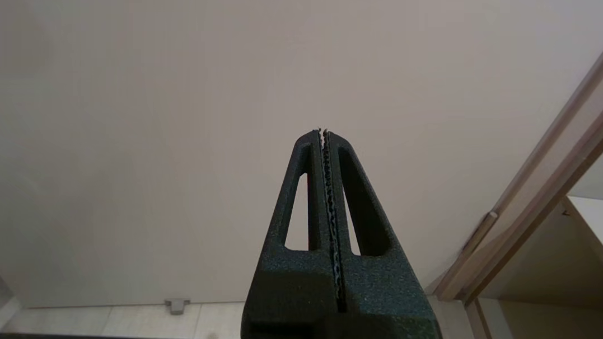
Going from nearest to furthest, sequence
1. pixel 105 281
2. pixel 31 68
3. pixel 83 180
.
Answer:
pixel 31 68 < pixel 83 180 < pixel 105 281

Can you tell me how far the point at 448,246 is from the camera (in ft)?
2.428

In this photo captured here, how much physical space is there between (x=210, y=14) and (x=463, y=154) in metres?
0.416

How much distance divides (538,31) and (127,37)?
46.7 cm

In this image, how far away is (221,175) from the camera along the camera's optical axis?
52.7cm

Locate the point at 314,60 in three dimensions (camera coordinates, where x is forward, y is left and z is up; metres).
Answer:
(0.418, -0.015, 0.126)

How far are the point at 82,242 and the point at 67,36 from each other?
1.234 ft

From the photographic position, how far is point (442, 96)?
479 millimetres

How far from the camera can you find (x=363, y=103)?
470 mm

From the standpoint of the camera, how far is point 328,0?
37.5 centimetres

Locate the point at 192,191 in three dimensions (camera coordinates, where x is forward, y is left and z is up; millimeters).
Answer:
(543, 164, -32)

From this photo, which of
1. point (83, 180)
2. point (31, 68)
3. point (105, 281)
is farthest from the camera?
point (105, 281)

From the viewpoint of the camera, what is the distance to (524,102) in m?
0.502

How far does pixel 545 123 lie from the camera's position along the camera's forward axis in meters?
0.535

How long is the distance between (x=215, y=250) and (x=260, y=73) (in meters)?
0.371

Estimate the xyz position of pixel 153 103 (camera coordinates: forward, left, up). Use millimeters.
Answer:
(428, 179, 80)

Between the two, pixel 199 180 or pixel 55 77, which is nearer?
pixel 55 77

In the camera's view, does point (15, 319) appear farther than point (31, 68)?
Yes

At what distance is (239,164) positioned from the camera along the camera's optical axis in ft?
1.696

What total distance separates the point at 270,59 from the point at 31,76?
0.871ft

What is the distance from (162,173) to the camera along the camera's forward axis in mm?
508

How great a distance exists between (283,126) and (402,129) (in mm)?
169
